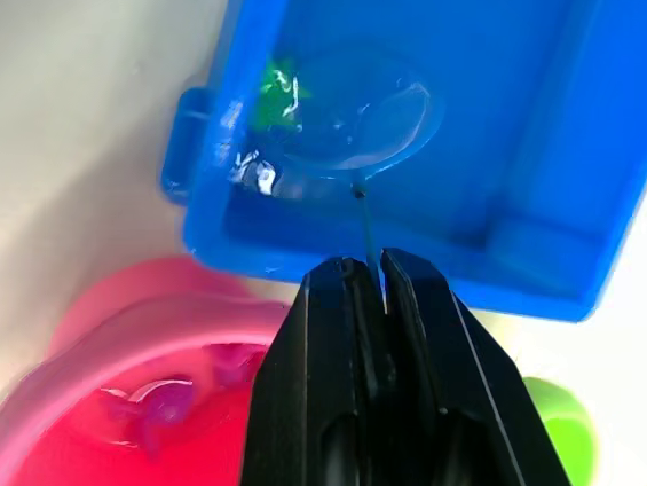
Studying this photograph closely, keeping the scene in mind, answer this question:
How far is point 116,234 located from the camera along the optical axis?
18.9 cm

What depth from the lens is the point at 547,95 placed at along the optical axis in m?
0.249

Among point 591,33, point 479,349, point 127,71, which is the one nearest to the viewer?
point 479,349

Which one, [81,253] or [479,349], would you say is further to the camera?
[81,253]

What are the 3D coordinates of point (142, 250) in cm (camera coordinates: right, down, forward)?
(-7.7, 0.3, 19.4)

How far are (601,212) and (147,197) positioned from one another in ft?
0.715

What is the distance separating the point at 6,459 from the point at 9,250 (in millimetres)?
92

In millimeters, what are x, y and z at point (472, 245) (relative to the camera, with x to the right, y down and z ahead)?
(87, 2, 258)

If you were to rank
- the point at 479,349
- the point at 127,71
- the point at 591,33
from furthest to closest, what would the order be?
1. the point at 591,33
2. the point at 127,71
3. the point at 479,349

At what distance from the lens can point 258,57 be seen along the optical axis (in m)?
0.132

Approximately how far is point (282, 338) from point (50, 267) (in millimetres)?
156

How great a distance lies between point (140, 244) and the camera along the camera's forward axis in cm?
19.3

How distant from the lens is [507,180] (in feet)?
0.840

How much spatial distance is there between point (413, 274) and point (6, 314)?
0.584 ft

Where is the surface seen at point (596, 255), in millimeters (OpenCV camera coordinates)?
(138, 6, 220)

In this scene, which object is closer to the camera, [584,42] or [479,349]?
[479,349]

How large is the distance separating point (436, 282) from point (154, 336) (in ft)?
0.299

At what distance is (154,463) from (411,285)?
0.592 feet

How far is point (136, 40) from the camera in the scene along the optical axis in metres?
0.171

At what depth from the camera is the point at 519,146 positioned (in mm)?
253

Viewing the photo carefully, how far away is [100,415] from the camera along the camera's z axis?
7.84 inches

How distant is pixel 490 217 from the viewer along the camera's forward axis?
0.848 feet

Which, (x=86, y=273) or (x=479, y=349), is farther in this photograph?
(x=86, y=273)
